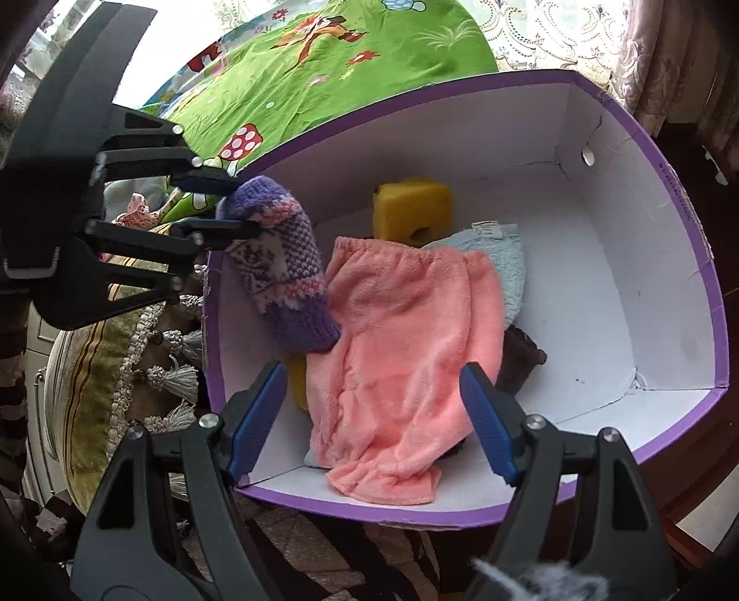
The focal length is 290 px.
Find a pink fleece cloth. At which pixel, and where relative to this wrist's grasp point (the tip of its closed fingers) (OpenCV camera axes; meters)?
[407, 352], offset (0.020, 0.004, 0.046)

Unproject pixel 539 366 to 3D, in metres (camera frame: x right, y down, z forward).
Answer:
(0.130, 0.062, 0.190)

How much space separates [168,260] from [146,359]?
0.267ft

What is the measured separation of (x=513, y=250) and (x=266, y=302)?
188 mm

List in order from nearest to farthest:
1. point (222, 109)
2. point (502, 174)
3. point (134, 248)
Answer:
point (134, 248)
point (502, 174)
point (222, 109)

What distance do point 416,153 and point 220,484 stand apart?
0.803 ft

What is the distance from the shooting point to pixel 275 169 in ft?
0.69

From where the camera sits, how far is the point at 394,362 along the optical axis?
6.86 inches

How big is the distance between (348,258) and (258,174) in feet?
0.35

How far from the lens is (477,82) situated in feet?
0.50

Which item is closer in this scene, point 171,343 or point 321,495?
point 321,495

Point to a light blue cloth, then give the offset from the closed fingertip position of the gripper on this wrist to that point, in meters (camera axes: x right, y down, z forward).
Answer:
(504, 259), offset (0.096, -0.057, 0.067)

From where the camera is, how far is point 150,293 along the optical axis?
10.6 centimetres

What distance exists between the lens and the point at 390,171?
0.778 ft

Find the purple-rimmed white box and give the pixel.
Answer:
(670,185)

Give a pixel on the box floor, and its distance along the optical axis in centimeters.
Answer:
[601,301], 18.3 centimeters

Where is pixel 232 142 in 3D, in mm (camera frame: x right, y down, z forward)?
(-143, -147, 236)

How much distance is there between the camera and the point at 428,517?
9.5cm

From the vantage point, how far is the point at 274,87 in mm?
260

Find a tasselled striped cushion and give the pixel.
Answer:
[93, 370]

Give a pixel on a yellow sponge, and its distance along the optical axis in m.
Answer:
(411, 204), 0.204 m

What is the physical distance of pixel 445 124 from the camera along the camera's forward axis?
191 millimetres

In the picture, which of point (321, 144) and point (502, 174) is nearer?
point (321, 144)
